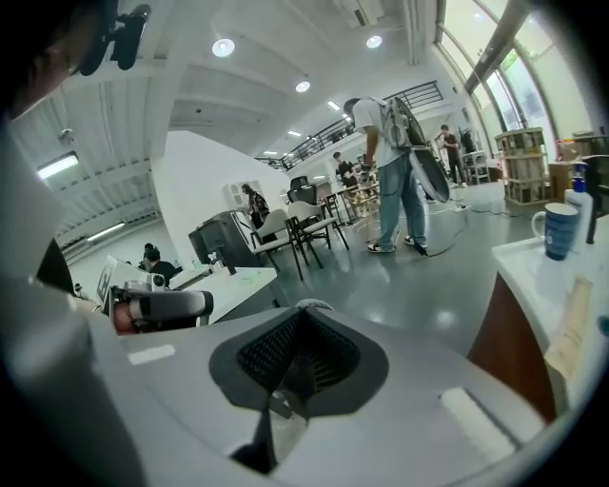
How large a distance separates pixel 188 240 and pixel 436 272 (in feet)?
9.51

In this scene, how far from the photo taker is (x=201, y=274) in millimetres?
1337

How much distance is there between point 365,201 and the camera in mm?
2157

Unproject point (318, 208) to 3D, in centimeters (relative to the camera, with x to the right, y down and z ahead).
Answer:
(16.8, -37.5, 189.6)

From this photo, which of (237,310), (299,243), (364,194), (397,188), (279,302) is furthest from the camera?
(364,194)

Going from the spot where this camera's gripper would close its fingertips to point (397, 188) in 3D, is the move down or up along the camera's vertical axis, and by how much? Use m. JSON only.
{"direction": "up", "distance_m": 0.441}

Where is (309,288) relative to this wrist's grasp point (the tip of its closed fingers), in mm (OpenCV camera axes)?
(43, 419, 1148)

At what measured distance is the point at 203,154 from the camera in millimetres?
2756

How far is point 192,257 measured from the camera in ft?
5.96

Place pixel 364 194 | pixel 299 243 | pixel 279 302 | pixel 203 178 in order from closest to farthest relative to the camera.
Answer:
1. pixel 279 302
2. pixel 299 243
3. pixel 364 194
4. pixel 203 178

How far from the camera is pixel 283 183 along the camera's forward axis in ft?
16.17

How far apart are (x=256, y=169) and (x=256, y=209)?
2.00m

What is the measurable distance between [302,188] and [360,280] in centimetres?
157.0

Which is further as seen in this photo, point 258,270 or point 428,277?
point 428,277

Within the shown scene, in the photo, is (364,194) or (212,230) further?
(364,194)

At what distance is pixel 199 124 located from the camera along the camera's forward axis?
13.689 ft

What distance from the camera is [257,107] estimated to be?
4.79 meters

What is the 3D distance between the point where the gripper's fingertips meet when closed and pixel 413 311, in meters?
0.85

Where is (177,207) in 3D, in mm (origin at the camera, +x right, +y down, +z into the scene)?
(-2043, -460, 1817)

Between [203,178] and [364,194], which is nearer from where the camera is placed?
[364,194]

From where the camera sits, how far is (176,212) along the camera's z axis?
69.31 inches

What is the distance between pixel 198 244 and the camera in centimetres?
200.6

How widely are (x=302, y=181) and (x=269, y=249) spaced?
1246 mm

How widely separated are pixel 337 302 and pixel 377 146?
1250 mm

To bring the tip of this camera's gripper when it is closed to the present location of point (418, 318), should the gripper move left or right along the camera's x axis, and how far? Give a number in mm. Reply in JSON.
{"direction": "right", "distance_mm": 583}

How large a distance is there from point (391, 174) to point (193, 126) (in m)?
7.29

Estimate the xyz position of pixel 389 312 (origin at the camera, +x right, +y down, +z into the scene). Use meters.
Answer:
(0.474, 0.429, 0.689)
